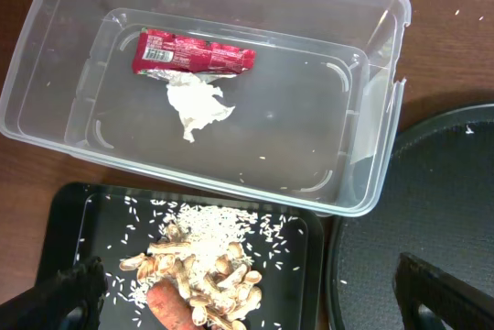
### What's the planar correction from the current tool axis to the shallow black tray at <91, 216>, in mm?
180 millimeters to the left, then 126 millimeters down

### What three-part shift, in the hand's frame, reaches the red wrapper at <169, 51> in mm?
96 millimeters to the left, then 39 millimeters up, then 296 millimeters forward

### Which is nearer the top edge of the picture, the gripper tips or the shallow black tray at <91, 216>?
the shallow black tray at <91, 216>

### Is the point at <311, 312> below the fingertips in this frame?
yes

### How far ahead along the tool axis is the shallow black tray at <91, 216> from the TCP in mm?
203 millimeters

